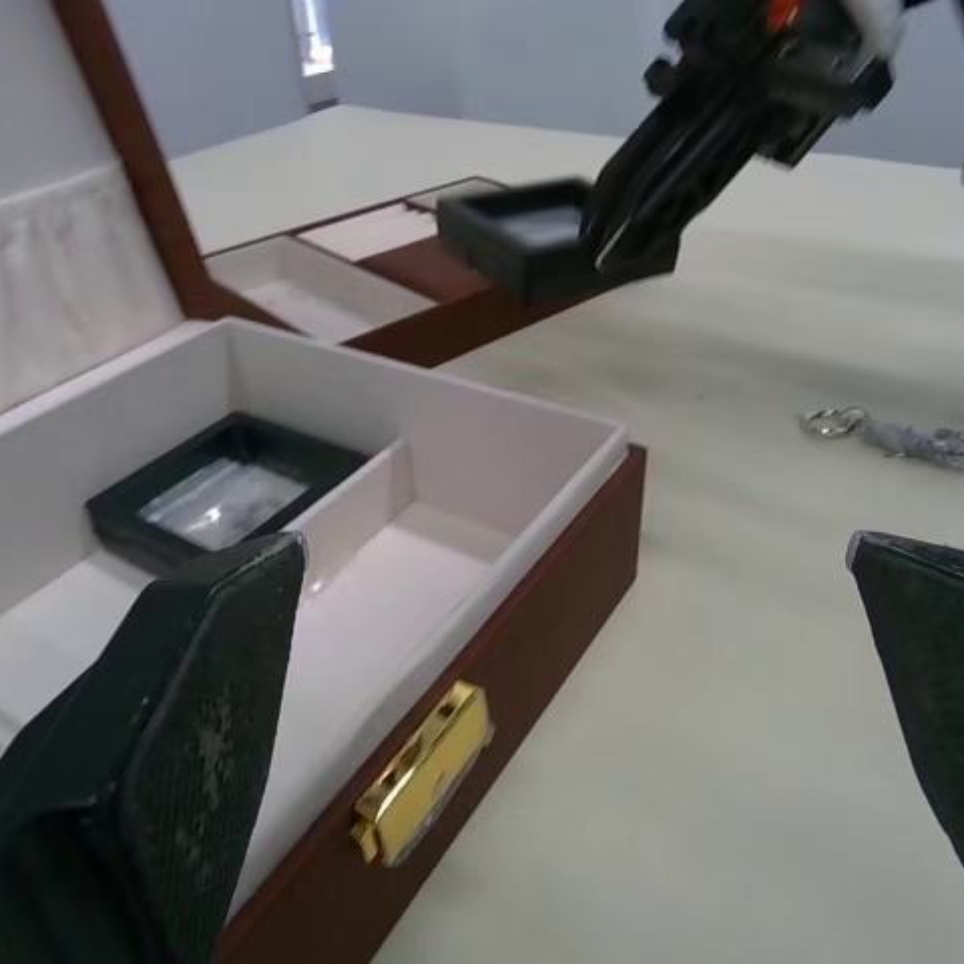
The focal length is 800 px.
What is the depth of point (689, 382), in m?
0.355
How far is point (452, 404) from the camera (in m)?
0.253
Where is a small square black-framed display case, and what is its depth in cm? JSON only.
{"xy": [250, 472], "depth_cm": 30.0}
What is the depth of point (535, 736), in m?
0.208
